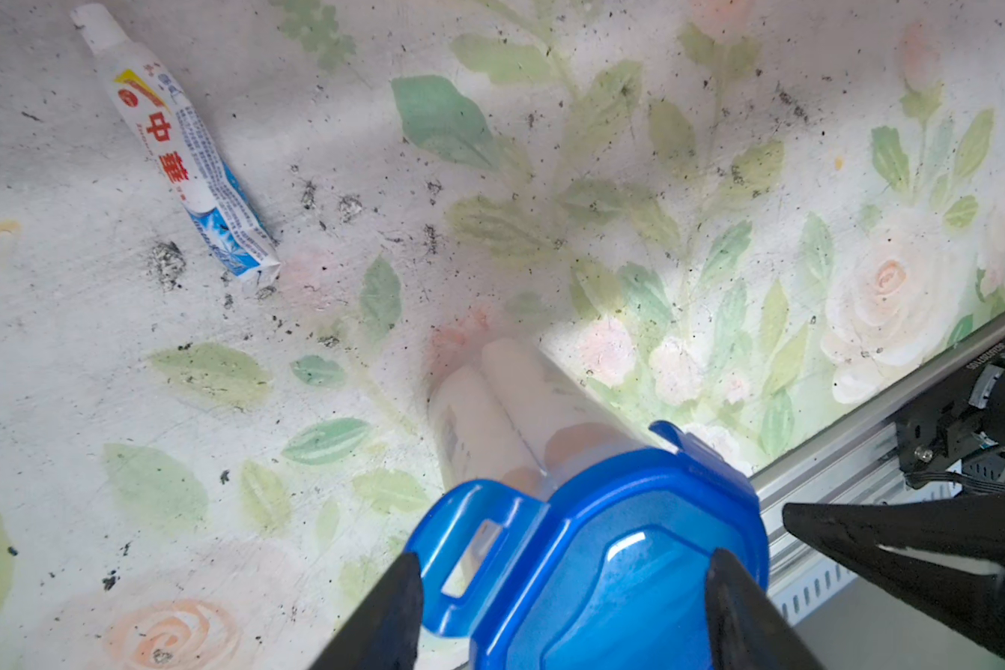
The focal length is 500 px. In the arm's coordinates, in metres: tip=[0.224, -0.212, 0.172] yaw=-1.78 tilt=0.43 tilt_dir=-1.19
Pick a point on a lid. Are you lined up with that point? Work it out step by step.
Lid: pixel (578, 609)
Going straight down, the gripper lands at: (525, 488)
Gap right in the image ≈ 0.011 m
Gap up in the image ≈ -0.030 m
Image right, in the arm's axes = (cos(yaw), sin(yaw)) = (cos(-1.78), sin(-1.78)) = (-0.208, -0.978)
Image up, in the arm's axes = (-sin(yaw), cos(yaw)) = (0.978, -0.208)
Move = gap right * image right + gap up * image up = 0.011 * (-0.208, -0.978) + (-0.030) * (0.978, -0.208) = (-0.032, -0.005) m
New position = tip + move = (0.224, -0.212) + (-0.032, -0.005) = (0.192, -0.217) m
Length of the move = sqrt((-0.032)^2 + (-0.005)^2) = 0.032 m
Lined up (within 0.02 m)? 0.032 >= 0.02, so no
